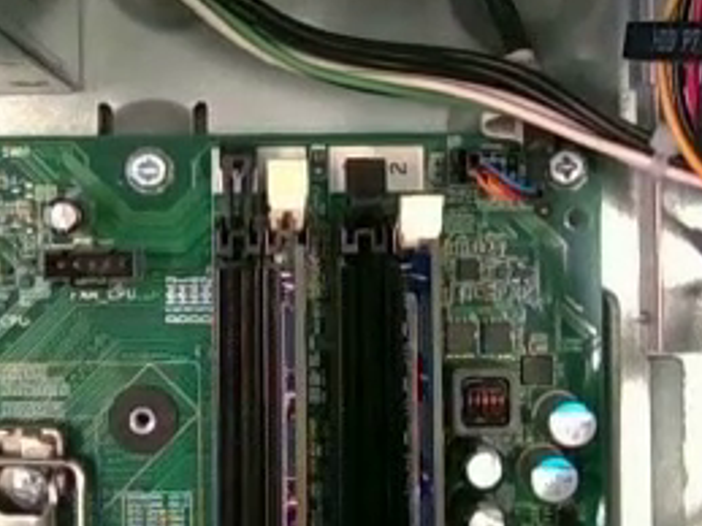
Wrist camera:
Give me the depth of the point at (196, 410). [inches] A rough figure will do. 7 inches
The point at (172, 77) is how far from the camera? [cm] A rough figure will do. 19 centimeters
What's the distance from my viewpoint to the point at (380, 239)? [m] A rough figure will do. 0.18 meters
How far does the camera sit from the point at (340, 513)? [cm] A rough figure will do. 18 centimeters
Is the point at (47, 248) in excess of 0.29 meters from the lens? no
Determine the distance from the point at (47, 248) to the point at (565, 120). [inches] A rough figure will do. 4 inches
